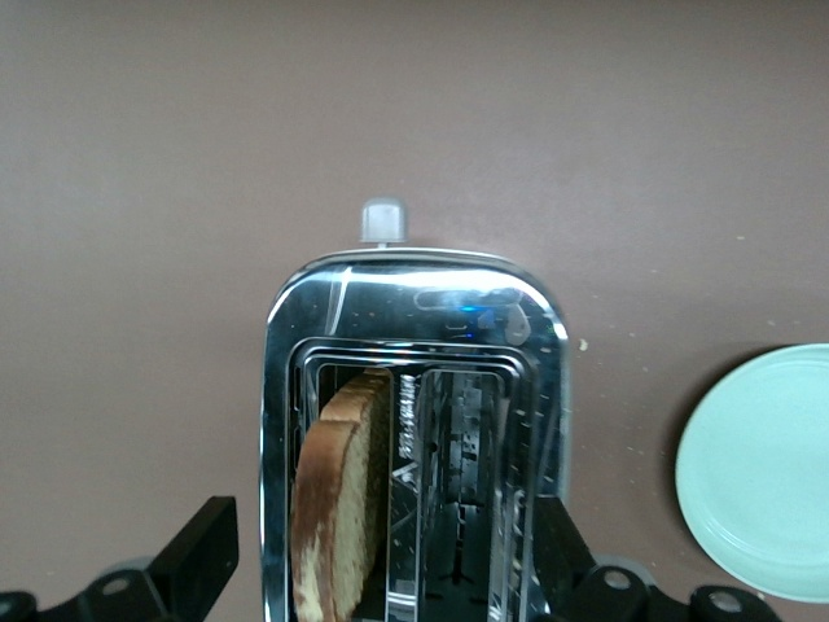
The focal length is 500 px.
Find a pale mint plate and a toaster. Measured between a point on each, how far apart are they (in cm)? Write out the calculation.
Pale mint plate: at (753, 459), depth: about 39.2 cm
Toaster: at (464, 331), depth: about 23.2 cm
Gap in the image plane: about 26.4 cm
Depth gap = 39.2 - 23.2 = 16.0 cm
Distance = sqrt(gap in the image plane^2 + depth gap^2) = sqrt(26.4^2 + 16.0^2) = 30.9 cm
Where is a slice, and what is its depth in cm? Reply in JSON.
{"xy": [338, 508], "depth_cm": 20.7}
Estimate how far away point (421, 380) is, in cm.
23.8
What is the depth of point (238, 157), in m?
0.43
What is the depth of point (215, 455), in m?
0.45
